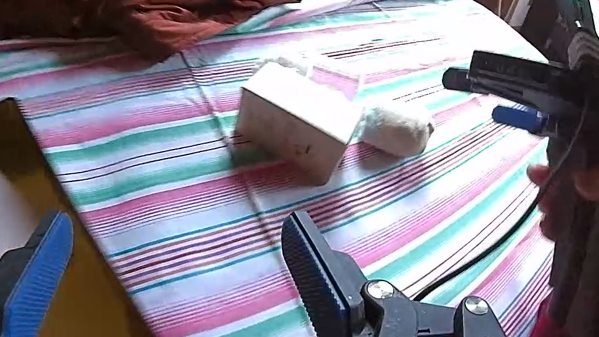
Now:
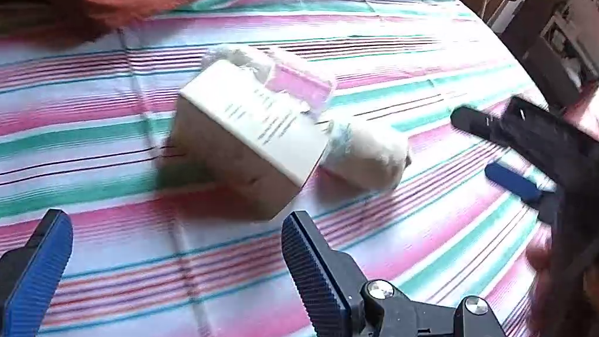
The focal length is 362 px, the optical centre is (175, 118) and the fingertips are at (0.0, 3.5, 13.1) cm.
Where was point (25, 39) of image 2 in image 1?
[102, 65]
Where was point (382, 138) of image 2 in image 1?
[407, 112]
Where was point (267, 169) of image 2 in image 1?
[317, 137]
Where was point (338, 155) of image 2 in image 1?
[372, 127]
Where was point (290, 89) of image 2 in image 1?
[327, 83]
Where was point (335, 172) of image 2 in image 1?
[373, 145]
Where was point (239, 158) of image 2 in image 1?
[293, 134]
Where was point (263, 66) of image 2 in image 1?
[302, 66]
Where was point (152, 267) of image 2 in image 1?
[235, 226]
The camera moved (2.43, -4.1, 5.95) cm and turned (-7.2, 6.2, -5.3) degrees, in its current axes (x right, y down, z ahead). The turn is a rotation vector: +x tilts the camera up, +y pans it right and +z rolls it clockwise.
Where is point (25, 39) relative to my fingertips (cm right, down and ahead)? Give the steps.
Match in image 1: (102, 65)
Lens distortion: too large to triangulate
Depth by eye ≈ 30.3 cm
Right of the camera ≈ -13.6 cm
Down from the camera ≈ -7.1 cm
Offset = (right, down, depth) − fingertips = (-13.6, -7.1, 30.3) − (0.0, 3.5, 13.1) = (-13.6, -10.6, 17.2) cm
Would the fingertips close on that exact spot? no
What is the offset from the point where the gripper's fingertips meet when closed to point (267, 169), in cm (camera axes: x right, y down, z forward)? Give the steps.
Match in image 1: (317, 137)
Lens distortion: small
Corrected for the turn = (317, 137) rotated by (7.2, -6.2, 5.3) degrees = (273, 102)
Parallax in y = 102 − 169 = -67 px
Pixels from centre = 102 − 118 = -16 px
Depth = (focal length × move down − pixels from centre × move ahead) ÷ parallax = (362 × (-4.1) − (-16) × 5.95) ÷ (-67) = (-1484.2 − (-95.2)) ÷ (-67) = -1389 ÷ (-67) = 20.7 cm
Right of the camera ≈ 5.4 cm
Down from the camera ≈ 3.0 cm
Offset = (right, down, depth) − fingertips = (5.4, 3.0, 20.7) − (0.0, 3.5, 13.1) = (5.4, -0.5, 7.6) cm
Would the fingertips close on that exact spot? no
